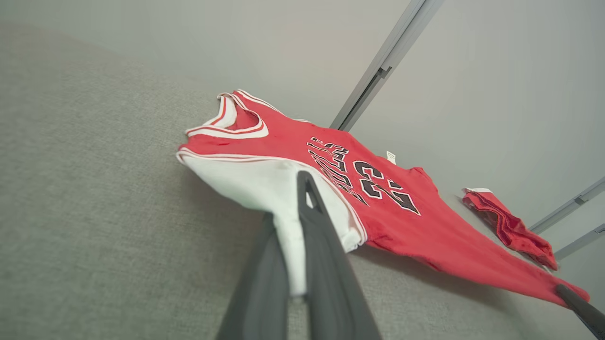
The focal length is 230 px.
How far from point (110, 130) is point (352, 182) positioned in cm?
25.4

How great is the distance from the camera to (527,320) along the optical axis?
0.874ft

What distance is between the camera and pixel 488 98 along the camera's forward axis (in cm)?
69.6

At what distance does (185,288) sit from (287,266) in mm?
109

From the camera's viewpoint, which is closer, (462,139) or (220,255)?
(220,255)

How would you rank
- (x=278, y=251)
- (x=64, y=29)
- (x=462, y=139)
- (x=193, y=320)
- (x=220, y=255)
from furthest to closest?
(x=462, y=139)
(x=64, y=29)
(x=220, y=255)
(x=193, y=320)
(x=278, y=251)

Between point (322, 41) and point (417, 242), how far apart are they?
543mm

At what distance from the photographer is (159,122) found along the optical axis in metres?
0.24

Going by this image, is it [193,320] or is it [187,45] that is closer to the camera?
[193,320]

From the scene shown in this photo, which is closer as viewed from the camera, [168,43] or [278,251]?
[278,251]

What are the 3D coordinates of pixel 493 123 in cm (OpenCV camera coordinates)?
(63.1, -13.6, 74.7)

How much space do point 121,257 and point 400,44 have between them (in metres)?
0.71

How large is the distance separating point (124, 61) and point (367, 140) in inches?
26.23

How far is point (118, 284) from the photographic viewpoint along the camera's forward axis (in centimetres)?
12.3

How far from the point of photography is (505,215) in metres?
0.45

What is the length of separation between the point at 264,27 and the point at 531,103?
0.85 meters

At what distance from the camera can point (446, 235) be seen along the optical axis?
0.913 feet

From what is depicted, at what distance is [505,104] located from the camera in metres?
0.71

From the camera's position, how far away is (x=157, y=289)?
0.13 meters

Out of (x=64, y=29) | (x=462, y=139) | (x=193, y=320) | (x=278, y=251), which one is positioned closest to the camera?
(x=278, y=251)

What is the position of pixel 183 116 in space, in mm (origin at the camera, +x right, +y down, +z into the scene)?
(-136, -55, 263)

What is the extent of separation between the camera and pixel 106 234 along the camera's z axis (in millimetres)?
137

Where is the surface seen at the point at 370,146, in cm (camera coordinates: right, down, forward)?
(23.3, -6.1, 79.4)
